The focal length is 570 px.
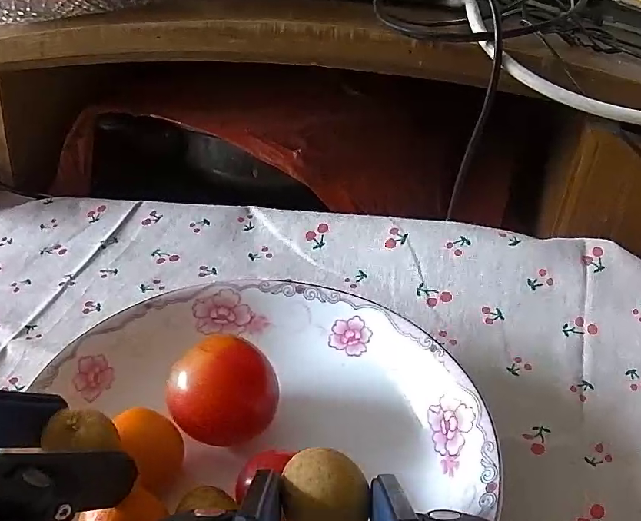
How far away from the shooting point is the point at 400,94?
0.434m

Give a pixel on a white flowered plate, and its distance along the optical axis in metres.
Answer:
(393, 374), 0.233 metres

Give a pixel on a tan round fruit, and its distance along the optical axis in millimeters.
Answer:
[324, 496], 129 millimeters

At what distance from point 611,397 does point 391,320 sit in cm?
11.6

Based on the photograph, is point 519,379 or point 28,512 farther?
point 519,379

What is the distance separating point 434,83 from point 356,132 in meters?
0.109

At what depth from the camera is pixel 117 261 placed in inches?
13.09

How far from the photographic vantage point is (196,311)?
0.254 m

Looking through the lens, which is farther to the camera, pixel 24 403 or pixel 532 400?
pixel 532 400

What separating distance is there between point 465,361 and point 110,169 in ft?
1.041

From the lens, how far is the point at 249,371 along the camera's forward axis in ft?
0.673

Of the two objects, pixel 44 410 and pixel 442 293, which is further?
pixel 442 293

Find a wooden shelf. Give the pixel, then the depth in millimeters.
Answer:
[241, 35], 295 millimeters

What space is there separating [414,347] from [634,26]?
1.612 ft

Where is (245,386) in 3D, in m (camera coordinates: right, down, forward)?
(-0.027, 0.045, 0.203)

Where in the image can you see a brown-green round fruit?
[79, 432]

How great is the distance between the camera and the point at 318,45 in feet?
0.955

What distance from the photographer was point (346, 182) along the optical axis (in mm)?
380

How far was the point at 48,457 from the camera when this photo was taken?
5.17 inches

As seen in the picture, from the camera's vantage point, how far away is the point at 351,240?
0.329 meters

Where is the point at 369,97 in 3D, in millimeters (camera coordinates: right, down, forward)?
(36, -124, 421)
